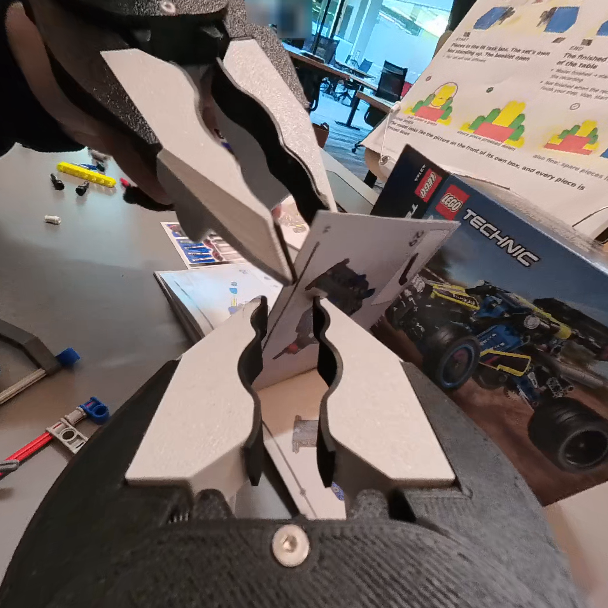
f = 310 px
I'd like to know the distance between the instruction booklet @ column 216, row 301 and the yellow beam @ column 87, row 170. Give it in cm.
Answer: Approx. 22.1 centimeters.
If I'm looking through this camera, how far away is the red axle @ column 28, row 448? Give it in cm.
Answer: Approx. 13.3 centimeters.
In this photo, does the poster @ column 543, row 95 lie less than 69 centimeters from the point the shot was taken from? Return a boolean.
Answer: True
Which one's nearer, the spot at column 475, row 415 or the yellow beam @ column 87, row 170?
Answer: The spot at column 475, row 415.
Distance of the instruction booklet @ column 216, row 301 from the lens? Give it in cm.
Answer: Approx. 26.0 centimeters.
Can you tell how far the black bar @ column 6, row 337 is from the camera? Give it in cm.
Answer: Approx. 17.1 centimeters.
